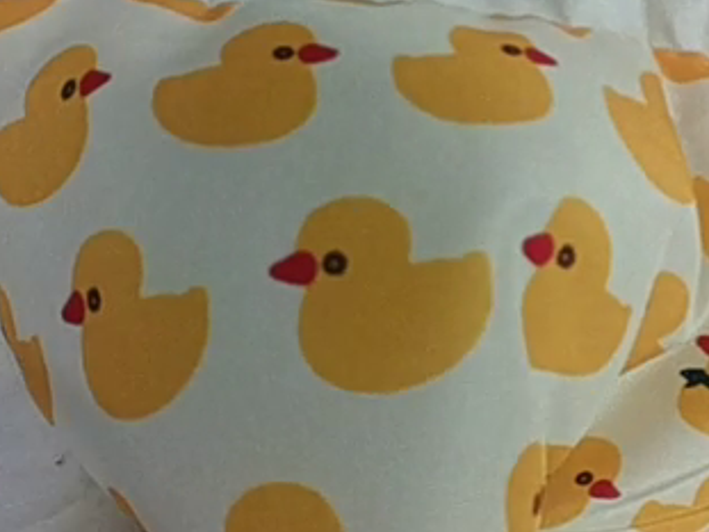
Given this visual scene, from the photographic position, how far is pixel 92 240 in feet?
0.221

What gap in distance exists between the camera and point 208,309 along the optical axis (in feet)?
0.210

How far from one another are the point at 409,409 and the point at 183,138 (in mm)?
30

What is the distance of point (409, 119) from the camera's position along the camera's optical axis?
0.206 feet

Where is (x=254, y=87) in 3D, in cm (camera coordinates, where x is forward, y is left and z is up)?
(6.5, 0.9, 1.5)

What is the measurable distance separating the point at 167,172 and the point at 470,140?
0.026 meters

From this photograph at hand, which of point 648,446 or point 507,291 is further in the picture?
point 648,446

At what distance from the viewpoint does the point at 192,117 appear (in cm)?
6.6

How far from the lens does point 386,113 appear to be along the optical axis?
0.207ft

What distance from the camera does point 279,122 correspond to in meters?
0.064

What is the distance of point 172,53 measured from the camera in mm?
68

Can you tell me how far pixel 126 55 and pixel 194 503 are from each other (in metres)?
0.041

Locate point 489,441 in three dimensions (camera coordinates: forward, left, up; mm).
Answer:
(62, -11, -15)

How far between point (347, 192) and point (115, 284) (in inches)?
0.88

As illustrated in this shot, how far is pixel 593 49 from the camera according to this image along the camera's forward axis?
7.1 cm

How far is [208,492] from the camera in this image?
0.211 feet

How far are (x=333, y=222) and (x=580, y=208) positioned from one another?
2.1cm

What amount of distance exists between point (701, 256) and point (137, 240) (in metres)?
0.056

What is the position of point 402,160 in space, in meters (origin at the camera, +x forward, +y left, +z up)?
(0.062, -0.004, 0.008)
